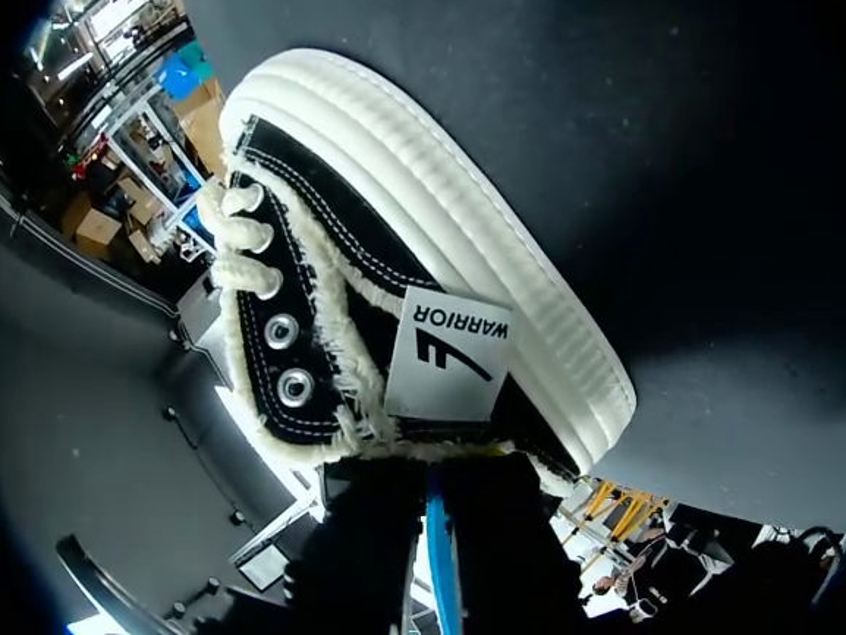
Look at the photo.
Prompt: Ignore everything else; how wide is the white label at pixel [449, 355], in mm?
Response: about 34 mm

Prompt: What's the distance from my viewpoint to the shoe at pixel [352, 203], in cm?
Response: about 8.9 cm

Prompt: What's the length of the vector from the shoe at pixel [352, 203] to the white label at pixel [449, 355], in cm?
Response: about 5.4 cm

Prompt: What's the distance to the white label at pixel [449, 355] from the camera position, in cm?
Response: about 8.7 cm

